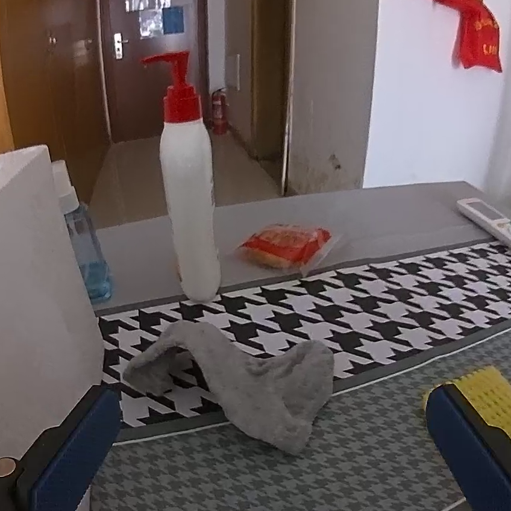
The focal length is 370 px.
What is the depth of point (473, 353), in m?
0.26
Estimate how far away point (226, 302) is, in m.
0.31
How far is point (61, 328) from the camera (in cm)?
18.3
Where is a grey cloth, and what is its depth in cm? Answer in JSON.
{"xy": [270, 400], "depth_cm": 21.3}
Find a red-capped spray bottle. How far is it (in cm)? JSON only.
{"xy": [184, 149], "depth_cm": 24.1}
